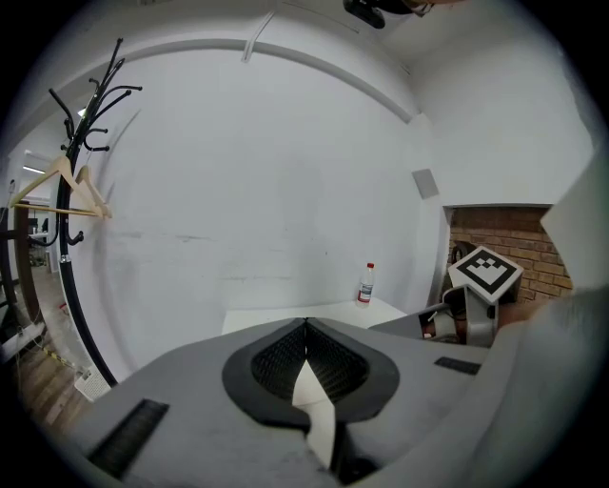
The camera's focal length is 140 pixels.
**Question:** How much distance separates the camera from pixel (x=283, y=134)?
[a] 55.7 cm
[b] 86.3 cm
[c] 133.8 cm
**Answer:** [a] 55.7 cm

**Question:** In this picture, how far from the camera is pixel (x=345, y=188)?
[a] 139.0 cm
[b] 68.7 cm
**Answer:** [b] 68.7 cm

**Question:** In terms of distance from the camera, does pixel (x=390, y=176) exceed pixel (x=280, y=197)?
[a] No
[b] Yes
**Answer:** [b] Yes

**Question:** What depth does the camera see pixel (x=272, y=296) at?
[a] 113.4 cm
[b] 60.4 cm
[c] 212.8 cm
[d] 399.5 cm
**Answer:** [b] 60.4 cm

**Question:** Tell me the distance from the camera to pixel (x=389, y=189).
[a] 80.1 cm
[b] 37.6 cm
**Answer:** [a] 80.1 cm

